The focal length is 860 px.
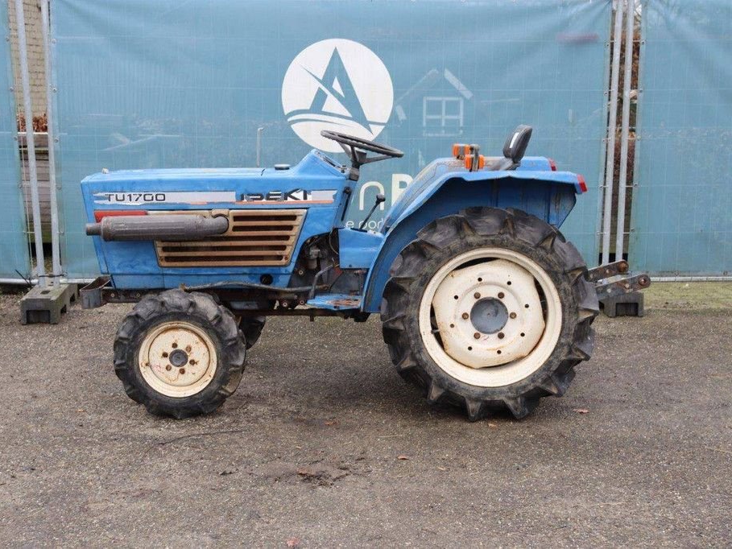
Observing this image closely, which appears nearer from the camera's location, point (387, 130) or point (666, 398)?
point (666, 398)

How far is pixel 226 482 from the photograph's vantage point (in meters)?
3.89

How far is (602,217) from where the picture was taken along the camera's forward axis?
7.23 meters

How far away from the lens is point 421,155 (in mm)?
7188

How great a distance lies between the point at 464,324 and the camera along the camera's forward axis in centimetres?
463

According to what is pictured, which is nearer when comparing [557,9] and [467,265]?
[467,265]

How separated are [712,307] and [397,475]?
4.43 m

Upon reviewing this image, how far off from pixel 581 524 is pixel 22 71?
5667 millimetres

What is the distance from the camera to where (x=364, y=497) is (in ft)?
12.2

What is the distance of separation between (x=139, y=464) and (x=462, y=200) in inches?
85.6

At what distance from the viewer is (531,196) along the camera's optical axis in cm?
473

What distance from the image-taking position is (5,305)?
741cm

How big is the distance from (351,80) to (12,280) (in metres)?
3.35

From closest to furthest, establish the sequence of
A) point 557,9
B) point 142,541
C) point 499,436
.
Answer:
point 142,541
point 499,436
point 557,9

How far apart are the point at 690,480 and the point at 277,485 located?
73.0 inches

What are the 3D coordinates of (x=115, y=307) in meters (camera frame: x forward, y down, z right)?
(7.36, 0.29, -2.14)

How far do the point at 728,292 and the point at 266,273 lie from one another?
4969mm

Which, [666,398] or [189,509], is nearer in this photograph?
[189,509]

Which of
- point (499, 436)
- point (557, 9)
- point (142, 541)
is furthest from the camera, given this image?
point (557, 9)

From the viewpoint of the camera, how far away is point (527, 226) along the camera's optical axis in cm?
452

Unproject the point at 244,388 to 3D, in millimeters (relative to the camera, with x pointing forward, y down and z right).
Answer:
(5248, 693, -739)

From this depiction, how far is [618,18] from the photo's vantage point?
6.93 meters

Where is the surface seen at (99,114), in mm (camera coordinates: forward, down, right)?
(7098, -1317, -2196)
